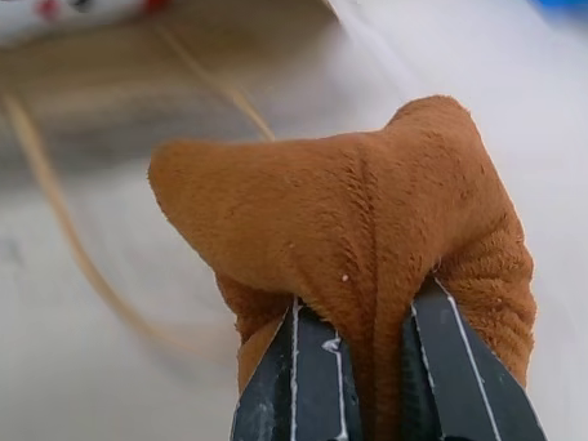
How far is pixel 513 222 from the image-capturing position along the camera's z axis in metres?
0.11

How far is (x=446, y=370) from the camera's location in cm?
6.4

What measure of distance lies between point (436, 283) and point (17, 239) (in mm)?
141

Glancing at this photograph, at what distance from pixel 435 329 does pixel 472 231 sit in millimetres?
31

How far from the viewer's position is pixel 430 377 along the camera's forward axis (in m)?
0.06

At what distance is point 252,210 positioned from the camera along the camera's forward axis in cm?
8.3

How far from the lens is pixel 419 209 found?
0.08 metres

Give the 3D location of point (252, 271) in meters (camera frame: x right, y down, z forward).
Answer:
(-0.007, 0.008, 0.084)

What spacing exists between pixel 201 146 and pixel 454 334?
0.191 feet

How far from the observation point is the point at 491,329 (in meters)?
0.09

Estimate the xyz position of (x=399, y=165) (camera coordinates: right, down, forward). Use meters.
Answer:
(0.018, -0.009, 0.085)

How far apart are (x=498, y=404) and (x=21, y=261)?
0.15m

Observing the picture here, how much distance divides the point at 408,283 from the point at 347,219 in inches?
0.53

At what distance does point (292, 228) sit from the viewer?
8.0 centimetres

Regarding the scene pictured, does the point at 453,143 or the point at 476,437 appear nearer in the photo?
the point at 476,437

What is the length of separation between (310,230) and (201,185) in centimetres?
2.3

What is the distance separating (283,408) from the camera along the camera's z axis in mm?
62

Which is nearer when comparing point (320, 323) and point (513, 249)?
point (320, 323)

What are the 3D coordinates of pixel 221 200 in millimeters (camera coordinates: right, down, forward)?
(-12, -3, 87)

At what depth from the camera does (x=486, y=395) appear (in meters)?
0.06

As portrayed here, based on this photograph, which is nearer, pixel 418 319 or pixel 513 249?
pixel 418 319
